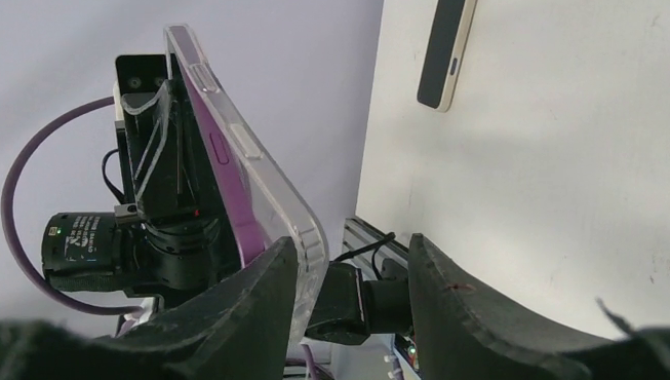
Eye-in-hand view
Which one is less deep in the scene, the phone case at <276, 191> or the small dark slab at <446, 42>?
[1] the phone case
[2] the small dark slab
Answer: [1]
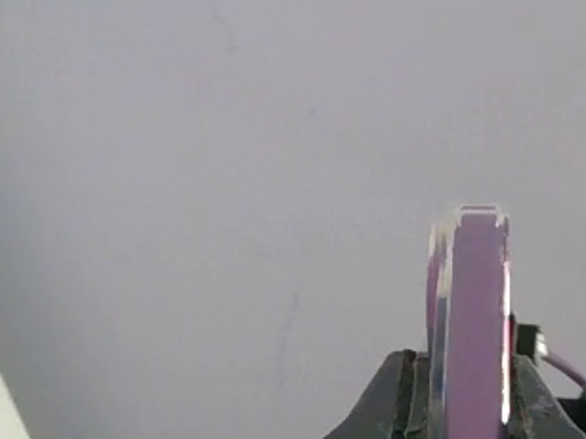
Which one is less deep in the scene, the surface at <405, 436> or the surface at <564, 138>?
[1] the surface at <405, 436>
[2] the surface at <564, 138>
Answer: [1]
